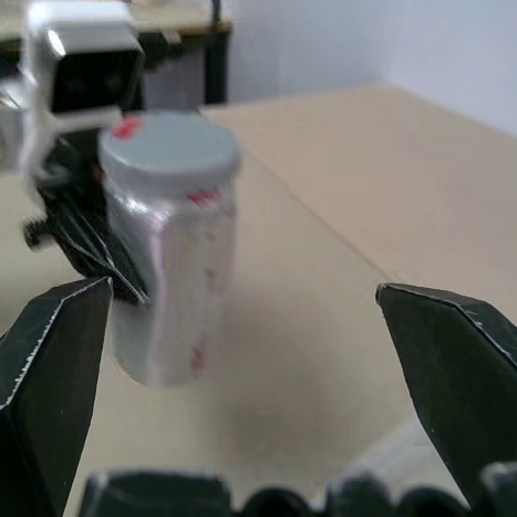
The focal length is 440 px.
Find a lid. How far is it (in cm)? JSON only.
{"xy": [165, 151], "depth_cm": 16.4}
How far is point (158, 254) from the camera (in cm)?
16.0
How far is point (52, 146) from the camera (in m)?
0.20
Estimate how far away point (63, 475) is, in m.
0.07
